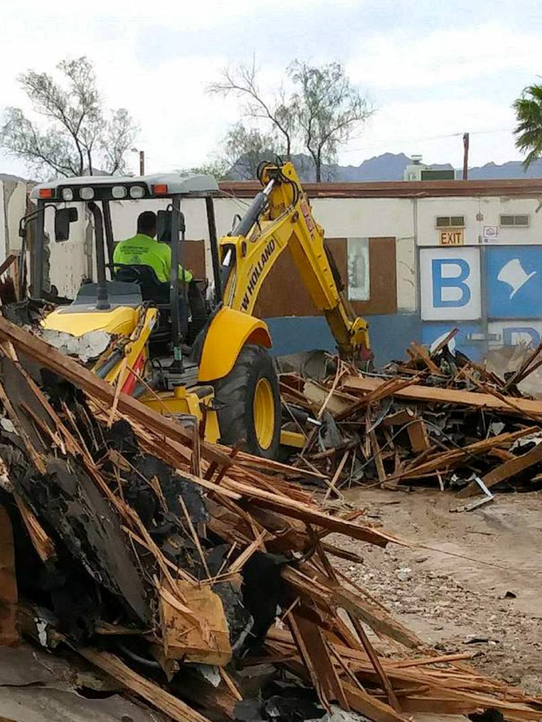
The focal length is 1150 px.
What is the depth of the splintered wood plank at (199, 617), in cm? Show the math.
Endpoints: (193, 581), (193, 663)
True size ~ 29.2 cm
Apparent size = 663 - 581 = 82 px
Depth = focal length * true size / apparent size = 1150 * 29.2 / 82 = 409.5 cm
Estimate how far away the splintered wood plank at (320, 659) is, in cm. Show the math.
Endpoints: (296, 610), (333, 704)
True size ~ 39.9 cm
Apparent size = sqrt((333 - 296)**2 + (704 - 610)**2) = 101 px
Depth = focal length * true size / apparent size = 1150 * 39.9 / 101 = 454.3 cm
